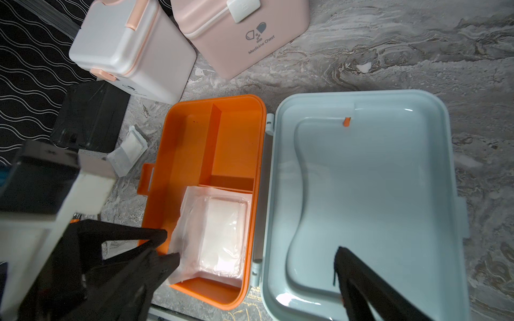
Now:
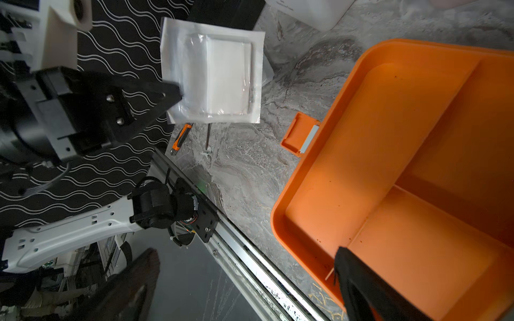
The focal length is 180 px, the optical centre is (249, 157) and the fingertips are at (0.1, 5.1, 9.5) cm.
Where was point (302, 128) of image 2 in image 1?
[148, 174]
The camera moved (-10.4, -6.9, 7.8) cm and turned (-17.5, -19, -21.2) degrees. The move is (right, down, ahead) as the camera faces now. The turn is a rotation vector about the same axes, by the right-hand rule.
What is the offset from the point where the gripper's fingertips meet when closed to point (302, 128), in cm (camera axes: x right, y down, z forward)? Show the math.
Same point in image 1: (148, 174)
Lens distortion: small
Corrected for the turn = (148, 174) rotated by (17.5, 19, 21.2) degrees = (223, 96)
Shift in x = 223 − 302 = -79 px
Pixels from centre = 223 − 249 = -26 px
Depth = (focal length × move right − pixels from centre × move ahead) ÷ shift = (180 × (-10.4) − (-26) × 7.8) ÷ (-79) = (-1872 − (-202.8)) ÷ (-79) = -1669.2 ÷ (-79) = 21.1 cm
Right of the camera ≈ 6.3 cm
Down from the camera ≈ -3.1 cm
Offset = (right, down, depth) − fingertips = (6.3, -3.1, 21.1) − (0.1, 5.1, 9.5) = (6.2, -8.2, 11.6) cm
Between the fingers? no
